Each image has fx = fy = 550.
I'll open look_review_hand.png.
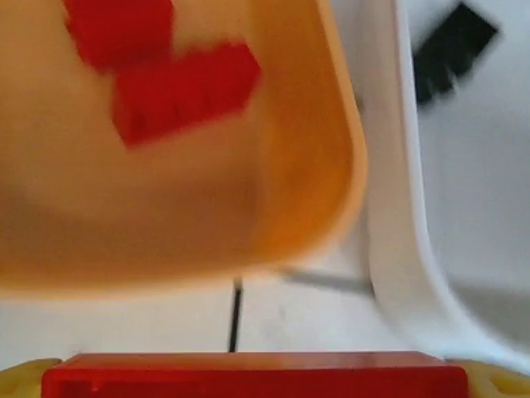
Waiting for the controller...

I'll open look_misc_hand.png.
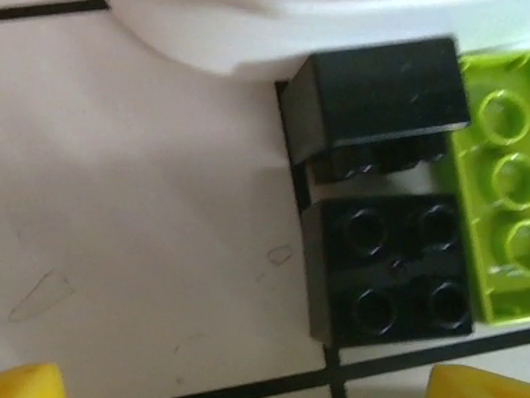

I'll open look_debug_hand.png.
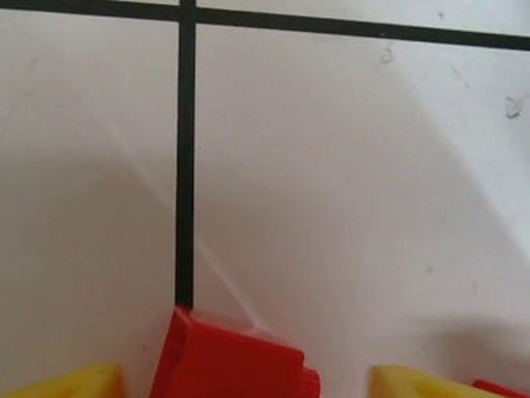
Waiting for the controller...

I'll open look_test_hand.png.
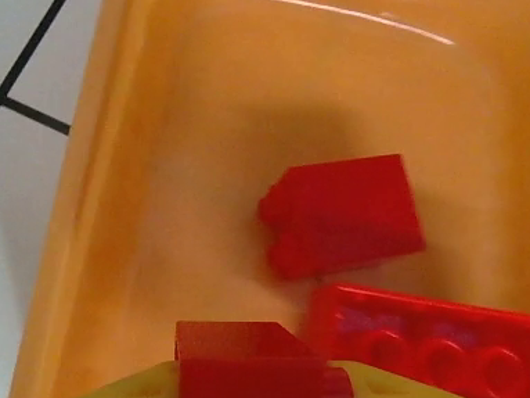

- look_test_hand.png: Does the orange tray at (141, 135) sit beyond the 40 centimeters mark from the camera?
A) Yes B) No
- B)
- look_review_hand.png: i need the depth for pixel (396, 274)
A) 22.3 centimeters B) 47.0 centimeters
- A)
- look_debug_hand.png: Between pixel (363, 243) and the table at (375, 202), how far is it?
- 1.0 centimeters
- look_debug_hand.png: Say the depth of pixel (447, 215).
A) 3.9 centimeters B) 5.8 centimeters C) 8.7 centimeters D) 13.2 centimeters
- D)
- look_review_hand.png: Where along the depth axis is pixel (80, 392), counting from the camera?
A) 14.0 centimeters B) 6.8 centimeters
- B)
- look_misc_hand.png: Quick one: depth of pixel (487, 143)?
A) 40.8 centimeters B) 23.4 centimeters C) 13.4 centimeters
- C)
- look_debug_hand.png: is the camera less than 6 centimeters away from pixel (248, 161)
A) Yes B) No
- B)
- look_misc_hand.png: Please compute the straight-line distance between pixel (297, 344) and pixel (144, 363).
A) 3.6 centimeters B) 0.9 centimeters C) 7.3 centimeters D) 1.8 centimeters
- A)
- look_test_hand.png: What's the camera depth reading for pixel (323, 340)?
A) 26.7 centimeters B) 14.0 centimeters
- B)
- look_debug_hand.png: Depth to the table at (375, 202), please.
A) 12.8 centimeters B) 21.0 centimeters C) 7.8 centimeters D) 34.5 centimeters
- A)
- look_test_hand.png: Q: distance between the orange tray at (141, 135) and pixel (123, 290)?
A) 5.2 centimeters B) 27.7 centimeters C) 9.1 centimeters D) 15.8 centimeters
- A)
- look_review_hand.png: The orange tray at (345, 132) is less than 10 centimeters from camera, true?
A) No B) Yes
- A)
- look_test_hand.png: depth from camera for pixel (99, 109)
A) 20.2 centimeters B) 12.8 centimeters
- B)
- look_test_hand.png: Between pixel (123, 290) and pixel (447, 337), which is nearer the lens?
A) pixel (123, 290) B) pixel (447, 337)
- B)
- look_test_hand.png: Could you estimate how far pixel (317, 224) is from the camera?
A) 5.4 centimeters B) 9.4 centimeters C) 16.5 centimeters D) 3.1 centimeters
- C)
